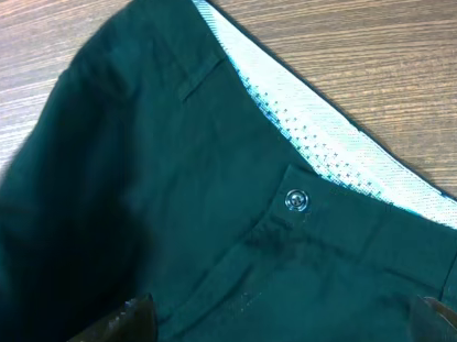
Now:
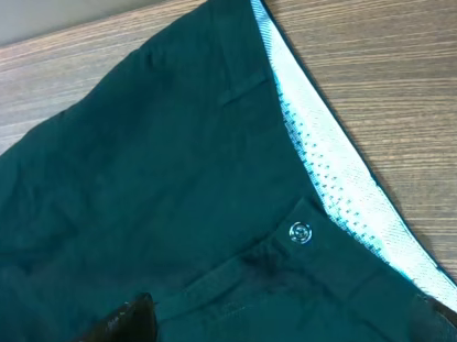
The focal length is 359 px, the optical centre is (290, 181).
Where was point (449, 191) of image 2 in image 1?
[433, 141]
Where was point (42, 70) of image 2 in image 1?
[6, 37]
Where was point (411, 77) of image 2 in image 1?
[391, 23]
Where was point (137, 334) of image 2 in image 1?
on the gripper
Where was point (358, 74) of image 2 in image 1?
[336, 22]
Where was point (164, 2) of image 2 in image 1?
out of view
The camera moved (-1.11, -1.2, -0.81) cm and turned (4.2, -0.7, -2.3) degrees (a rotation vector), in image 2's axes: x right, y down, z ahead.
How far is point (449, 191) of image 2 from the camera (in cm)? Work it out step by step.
Match in image 1: (433, 141)
Lens distortion: small
Without the rotation = (433, 141) rotated by (-4.2, 0.7, 2.3) degrees = (438, 173)
Shift in y = 173 − 191 = -18 px
Pixels from centre = 173 − 181 = -8 px
Depth = (focal length × move down − pixels from centre × move ahead) ÷ shift = (359 × (-1.2) − (-8) × (-0.81)) ÷ (-18) = (-430.8 − 6.48) ÷ (-18) = -437.28 ÷ (-18) = 24.3 cm
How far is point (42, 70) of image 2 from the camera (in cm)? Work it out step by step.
Match in image 1: (6, 37)
Lens distortion: small
Without the rotation = (6, 37) rotated by (-4.2, 0.7, 2.3) degrees = (26, 57)
Shift in x = 26 − 42 = -16 px
Pixels from centre = 26 − 290 = -264 px
Depth = (focal length × move right − pixels from centre × move ahead) ÷ shift = (359 × (-1.11) − (-264) × (-0.81)) ÷ (-16) = (-398.49 − 213.84) ÷ (-16) = -612.33 ÷ (-16) = 38.3 cm
